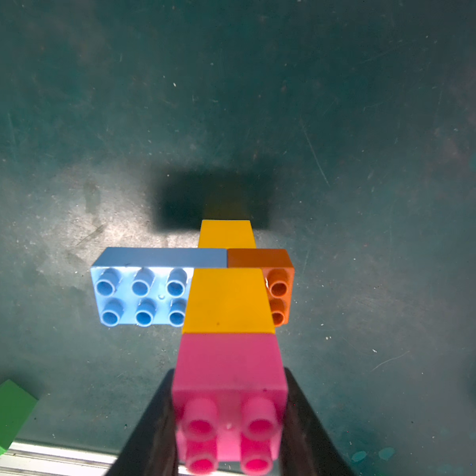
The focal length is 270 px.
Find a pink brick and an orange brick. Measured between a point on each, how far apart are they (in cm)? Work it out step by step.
Pink brick: at (229, 380), depth ≈ 7.2 cm
Orange brick: at (272, 260), depth ≈ 12.4 cm
Gap across the image ≈ 3.3 cm
Depth gap = 12.4 - 7.2 = 5.2 cm
Distance = sqrt(gap across the image^2 + depth gap^2) = sqrt(3.3^2 + 5.2^2) = 6.2 cm
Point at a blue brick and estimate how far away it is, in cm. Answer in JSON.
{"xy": [142, 278], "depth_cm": 11.8}
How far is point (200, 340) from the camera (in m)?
0.083
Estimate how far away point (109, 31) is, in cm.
13.8
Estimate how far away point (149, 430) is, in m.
0.066
